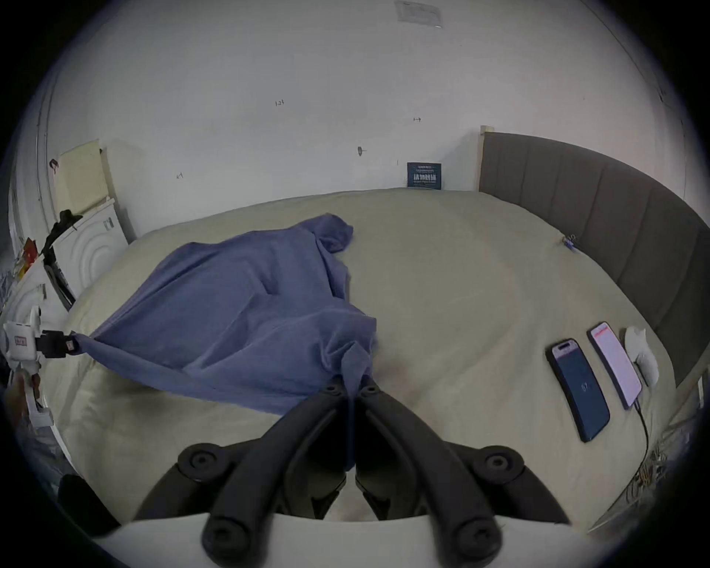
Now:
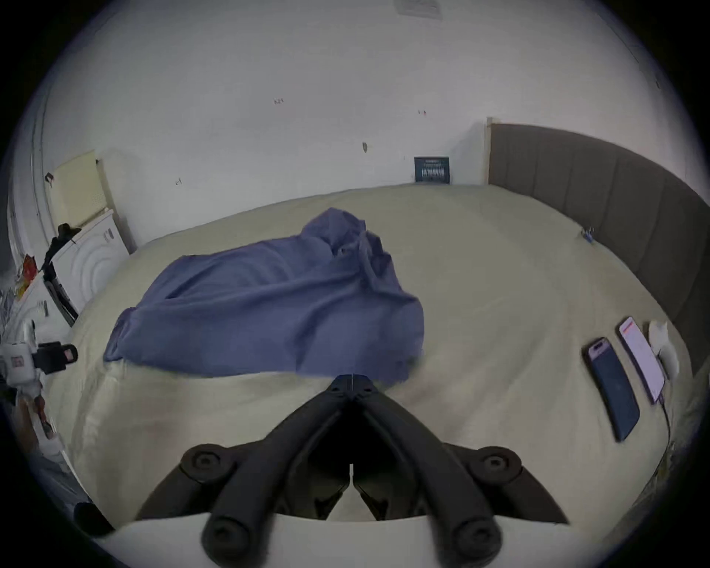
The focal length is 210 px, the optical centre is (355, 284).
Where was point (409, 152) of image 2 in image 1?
[402, 158]
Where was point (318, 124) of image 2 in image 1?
[316, 127]
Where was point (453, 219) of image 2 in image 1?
[436, 223]
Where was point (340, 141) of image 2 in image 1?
[336, 144]
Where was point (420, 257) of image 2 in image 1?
[400, 256]
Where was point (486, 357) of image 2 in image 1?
[451, 347]
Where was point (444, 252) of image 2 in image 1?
[423, 252]
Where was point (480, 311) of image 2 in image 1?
[449, 306]
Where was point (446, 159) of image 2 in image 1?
[438, 165]
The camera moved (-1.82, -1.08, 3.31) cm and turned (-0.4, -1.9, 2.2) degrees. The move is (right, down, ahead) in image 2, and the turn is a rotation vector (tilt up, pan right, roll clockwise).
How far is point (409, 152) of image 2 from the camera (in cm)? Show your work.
In image 1: (402, 158)
Lens distortion: too large to triangulate
Depth ≈ 81.1 cm
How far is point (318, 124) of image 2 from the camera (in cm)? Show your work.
In image 1: (316, 127)
Lens distortion: too large to triangulate
Depth ≈ 71.6 cm
